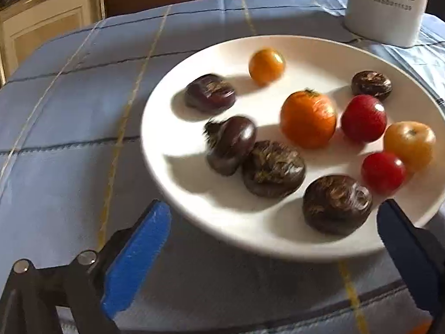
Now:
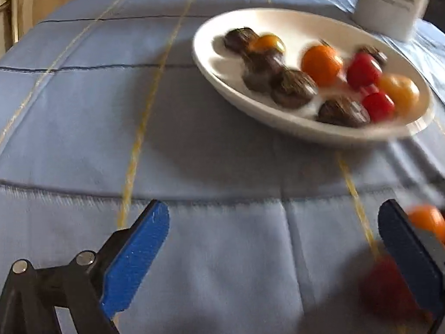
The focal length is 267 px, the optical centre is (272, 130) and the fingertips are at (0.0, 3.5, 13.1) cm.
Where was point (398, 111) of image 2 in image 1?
[410, 171]
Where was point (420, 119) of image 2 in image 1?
[443, 191]
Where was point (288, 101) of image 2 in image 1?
[265, 191]
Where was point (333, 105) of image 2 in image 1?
[322, 196]
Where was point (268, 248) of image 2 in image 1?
out of view
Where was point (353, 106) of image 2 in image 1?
[351, 189]
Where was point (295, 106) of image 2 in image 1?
[274, 196]
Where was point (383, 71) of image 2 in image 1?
[388, 110]
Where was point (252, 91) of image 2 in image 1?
[218, 177]
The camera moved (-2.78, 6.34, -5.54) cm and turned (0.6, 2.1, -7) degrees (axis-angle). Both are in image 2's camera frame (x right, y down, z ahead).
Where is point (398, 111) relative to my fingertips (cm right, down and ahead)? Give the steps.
In image 1: (410, 171)
Lens distortion: too large to triangulate
Depth ≈ 23.7 cm
Right of the camera ≈ 12.1 cm
Down from the camera ≈ -1.8 cm
Offset = (right, down, depth) - fingertips = (12.1, -1.8, 23.7) - (0.0, 3.5, 13.1) = (12.1, -5.3, 10.6) cm
Between the fingers? no
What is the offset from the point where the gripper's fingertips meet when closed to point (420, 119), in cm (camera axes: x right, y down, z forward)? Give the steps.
In image 1: (443, 191)
Lens distortion: too large to triangulate
Depth ≈ 20.4 cm
Right of the camera ≈ 12.6 cm
Down from the camera ≈ -0.9 cm
Offset = (right, down, depth) - fingertips = (12.6, -0.9, 20.4) - (0.0, 3.5, 13.1) = (12.6, -4.4, 7.3) cm
Between the fingers? no
